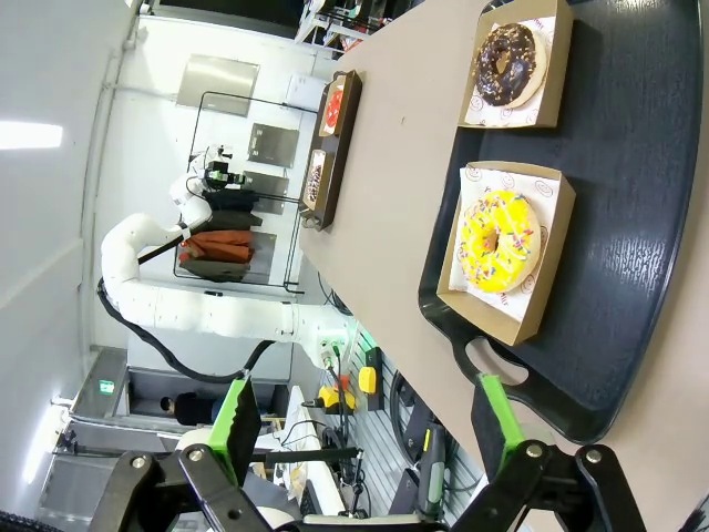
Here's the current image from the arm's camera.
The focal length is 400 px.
Camera distance of the spot at pixel (343, 18)?
1. 2.69m
2. 5.79m
1
Which of the spot at pixel (330, 181) and the spot at pixel (366, 175) is at the front, depth-wise?
1. the spot at pixel (366, 175)
2. the spot at pixel (330, 181)
1
nearer the camera? the spot at pixel (67, 118) or the spot at pixel (119, 22)
1. the spot at pixel (119, 22)
2. the spot at pixel (67, 118)
2
Compute the depth of the spot at pixel (130, 135) in camera coordinates.
1. 3.60m
2. 1.91m
1
the depth at the spot at pixel (206, 243)?
1. 2.32m
2. 6.74m
3. 1.36m
4. 3.96m
4
